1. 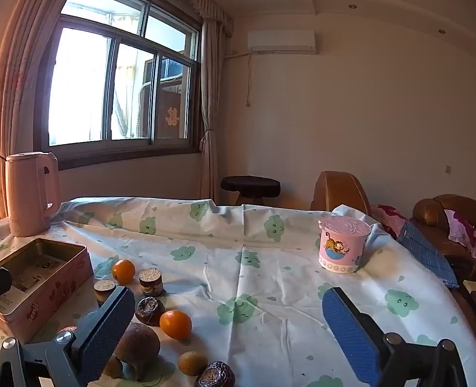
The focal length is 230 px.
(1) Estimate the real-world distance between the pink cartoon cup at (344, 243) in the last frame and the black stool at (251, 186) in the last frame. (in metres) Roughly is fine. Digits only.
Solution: 1.8
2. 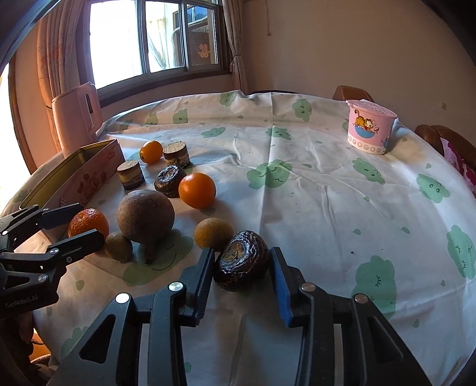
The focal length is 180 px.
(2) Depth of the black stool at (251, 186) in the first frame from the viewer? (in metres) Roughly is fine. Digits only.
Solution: 2.2
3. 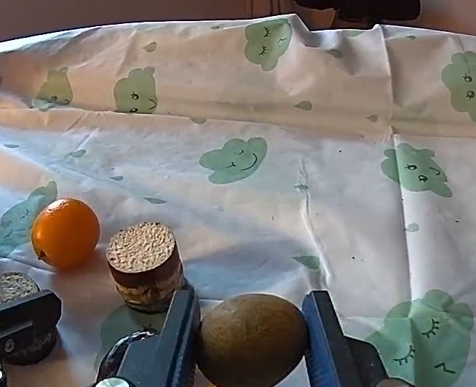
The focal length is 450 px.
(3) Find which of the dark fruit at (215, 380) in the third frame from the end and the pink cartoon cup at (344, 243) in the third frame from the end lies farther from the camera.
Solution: pink cartoon cup
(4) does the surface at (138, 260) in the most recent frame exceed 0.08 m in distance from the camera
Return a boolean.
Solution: True
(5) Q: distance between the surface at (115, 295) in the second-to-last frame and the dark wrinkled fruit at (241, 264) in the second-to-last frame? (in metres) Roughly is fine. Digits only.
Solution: 0.1
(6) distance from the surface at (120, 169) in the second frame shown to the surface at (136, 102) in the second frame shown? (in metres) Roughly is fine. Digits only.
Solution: 1.4
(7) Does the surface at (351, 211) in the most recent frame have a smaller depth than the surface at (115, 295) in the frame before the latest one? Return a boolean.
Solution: False
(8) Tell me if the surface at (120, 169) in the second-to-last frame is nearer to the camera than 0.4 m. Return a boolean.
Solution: True
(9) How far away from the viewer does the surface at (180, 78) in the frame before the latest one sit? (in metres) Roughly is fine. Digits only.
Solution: 1.4
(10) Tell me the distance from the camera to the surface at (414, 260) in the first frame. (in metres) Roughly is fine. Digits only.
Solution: 0.3
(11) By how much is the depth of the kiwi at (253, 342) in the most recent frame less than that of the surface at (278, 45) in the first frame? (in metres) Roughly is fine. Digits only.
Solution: 2.1
